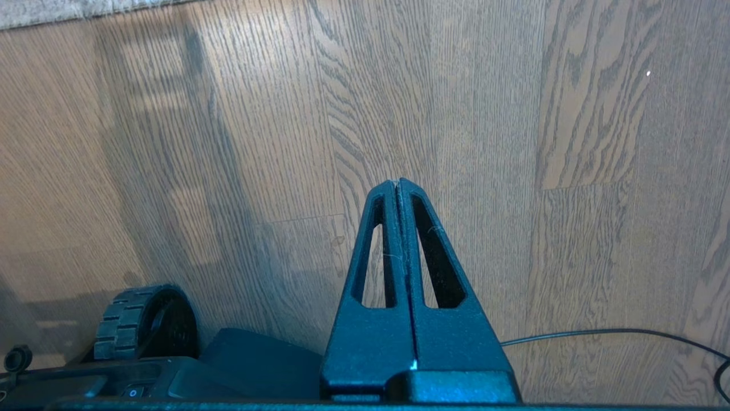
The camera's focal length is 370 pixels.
The difference in camera distance, point [691, 215] minus point [217, 74], is 71mm.
Checking point [239, 51] against point [217, 284], the one with less depth is point [239, 51].
The camera's distance to point [430, 103] comes out to 433mm.
Taking depth into account, point [430, 103] and point [635, 192] are 299mm apart.
The z-distance from the camera to point [635, 192] is 477mm.
